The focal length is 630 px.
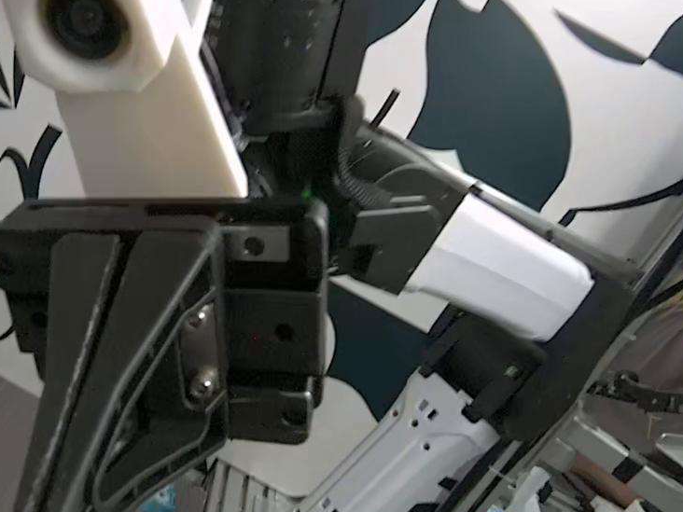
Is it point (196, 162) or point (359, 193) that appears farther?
point (359, 193)

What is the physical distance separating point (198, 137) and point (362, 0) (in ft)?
0.360

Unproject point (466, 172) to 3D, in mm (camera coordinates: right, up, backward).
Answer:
(125, 83, -762)

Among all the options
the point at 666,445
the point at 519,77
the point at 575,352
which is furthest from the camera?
the point at 519,77

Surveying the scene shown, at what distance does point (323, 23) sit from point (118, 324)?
135 millimetres

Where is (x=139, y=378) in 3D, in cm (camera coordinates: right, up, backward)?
(-4.7, -2.6, -13.9)

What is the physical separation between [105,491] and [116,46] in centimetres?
9.5

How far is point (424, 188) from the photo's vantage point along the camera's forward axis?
31.8 cm

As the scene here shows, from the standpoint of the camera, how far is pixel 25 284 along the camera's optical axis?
17.2cm

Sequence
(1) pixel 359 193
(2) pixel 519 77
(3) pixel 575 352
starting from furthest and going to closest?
1. (2) pixel 519 77
2. (3) pixel 575 352
3. (1) pixel 359 193

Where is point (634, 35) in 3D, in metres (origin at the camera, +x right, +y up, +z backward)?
(0.269, 0.199, -0.739)

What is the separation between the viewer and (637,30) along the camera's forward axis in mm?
738

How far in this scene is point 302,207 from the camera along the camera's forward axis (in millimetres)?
182

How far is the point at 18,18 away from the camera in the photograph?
0.125 m

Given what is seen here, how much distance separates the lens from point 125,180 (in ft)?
0.591

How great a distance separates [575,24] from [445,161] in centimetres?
16.5

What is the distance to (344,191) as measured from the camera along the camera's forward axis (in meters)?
0.277

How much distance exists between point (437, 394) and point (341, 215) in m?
0.267

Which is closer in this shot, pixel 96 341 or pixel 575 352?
pixel 96 341

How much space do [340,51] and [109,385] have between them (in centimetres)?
16.0

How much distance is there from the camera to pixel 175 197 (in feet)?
0.607

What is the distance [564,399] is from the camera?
1.623 feet

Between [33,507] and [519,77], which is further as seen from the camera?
[519,77]
